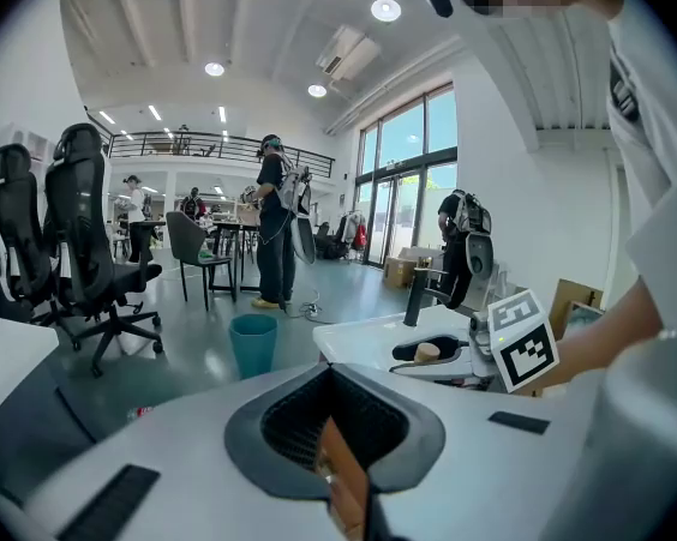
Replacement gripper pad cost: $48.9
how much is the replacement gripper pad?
The replacement gripper pad costs $48.9.
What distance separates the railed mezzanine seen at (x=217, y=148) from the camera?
The camera is 4.35 metres from the railed mezzanine seen at (x=217, y=148).
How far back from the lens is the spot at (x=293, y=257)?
1.69 metres or so.
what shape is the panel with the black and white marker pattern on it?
Roughly square and flat
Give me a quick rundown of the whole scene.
It's a bright, white-walled workspace with a high ceiling, a railed upper level and tall glass doors. Several people are standing around, some wearing backpack-like gear, with office chairs and tables nearby. A pale gripper-like device with a dark cup-shaped end fills the foreground, and a similar one with a black and white marker is off to the right.
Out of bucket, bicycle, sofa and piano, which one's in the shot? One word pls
Bucket
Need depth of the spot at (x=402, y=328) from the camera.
About 0.52 metres.
